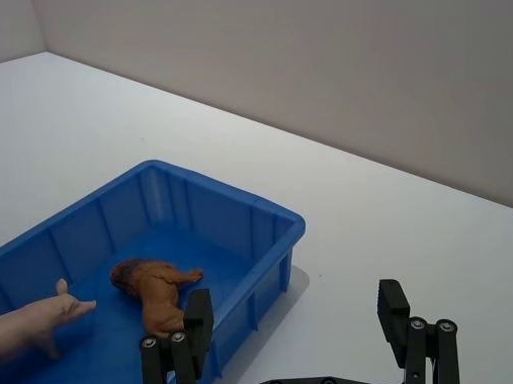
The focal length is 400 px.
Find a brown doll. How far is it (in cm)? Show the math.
Pixel: (154, 280)
Endpoints: (144, 328), (159, 260)
Span in pixels = sqrt((159 - 144)^2 + (328 - 260)^2) = 70 px
Actual span ≈ 5.7 cm
Distance from the camera = focal length * actual span / span in pixels = 400 * 5.7 / 70 = 32.6 cm
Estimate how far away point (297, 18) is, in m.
0.505
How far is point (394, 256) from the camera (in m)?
0.395
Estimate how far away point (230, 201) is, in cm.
35.5
